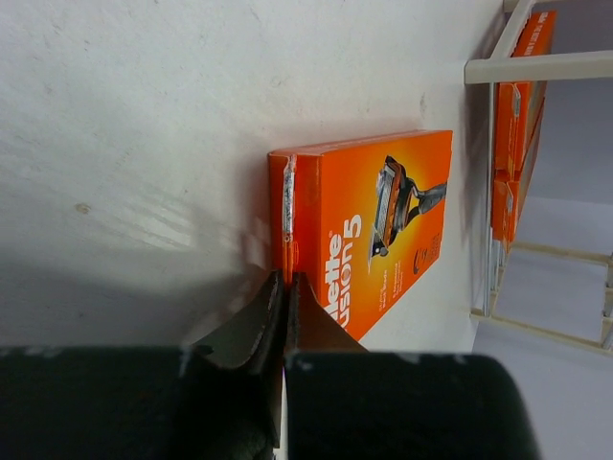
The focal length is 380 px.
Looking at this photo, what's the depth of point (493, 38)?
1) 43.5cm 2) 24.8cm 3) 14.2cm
1) 43.5cm
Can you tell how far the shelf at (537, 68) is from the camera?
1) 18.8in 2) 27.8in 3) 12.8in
3) 12.8in
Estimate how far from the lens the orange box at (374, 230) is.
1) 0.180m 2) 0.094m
1) 0.180m
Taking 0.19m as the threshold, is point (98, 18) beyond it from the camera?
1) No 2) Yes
1) No
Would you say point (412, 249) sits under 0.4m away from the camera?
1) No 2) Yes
2) Yes
